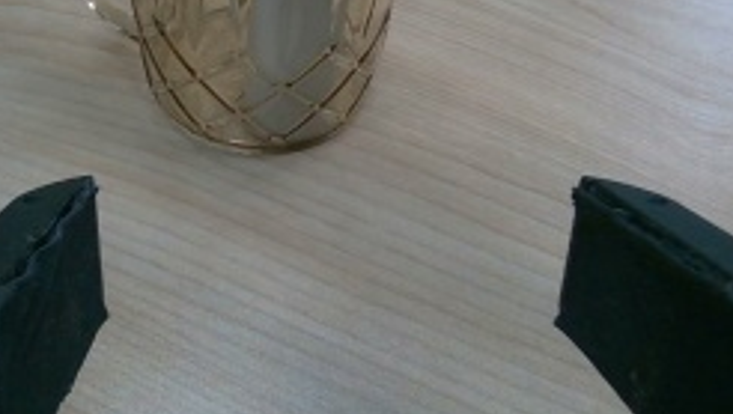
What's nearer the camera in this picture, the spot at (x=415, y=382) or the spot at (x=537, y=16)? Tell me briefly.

The spot at (x=415, y=382), by the look of it.

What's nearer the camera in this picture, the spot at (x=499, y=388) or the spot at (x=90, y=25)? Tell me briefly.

The spot at (x=499, y=388), by the look of it.

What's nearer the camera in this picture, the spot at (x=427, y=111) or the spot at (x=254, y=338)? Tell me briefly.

The spot at (x=254, y=338), by the look of it.

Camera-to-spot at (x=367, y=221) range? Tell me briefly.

It's about 17.8 cm away.

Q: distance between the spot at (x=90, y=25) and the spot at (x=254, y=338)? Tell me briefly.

Around 12.5 cm, point to point.

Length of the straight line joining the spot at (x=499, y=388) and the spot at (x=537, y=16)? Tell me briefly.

Looks like 14.5 cm.

